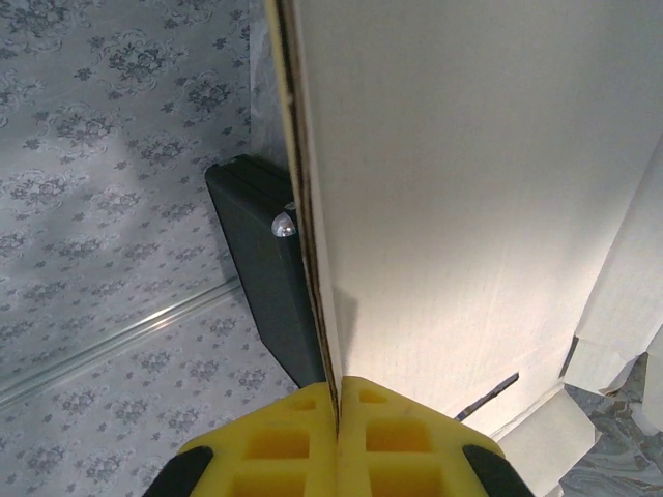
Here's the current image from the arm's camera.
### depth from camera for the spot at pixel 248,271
It's 49.7 cm away.

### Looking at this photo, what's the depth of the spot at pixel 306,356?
That's 43.7 cm.

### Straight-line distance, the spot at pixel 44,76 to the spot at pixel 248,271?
They're about 27.4 cm apart.

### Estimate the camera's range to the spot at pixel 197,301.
Around 77.5 cm.

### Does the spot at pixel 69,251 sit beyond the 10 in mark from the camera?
yes

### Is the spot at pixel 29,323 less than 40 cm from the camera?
no

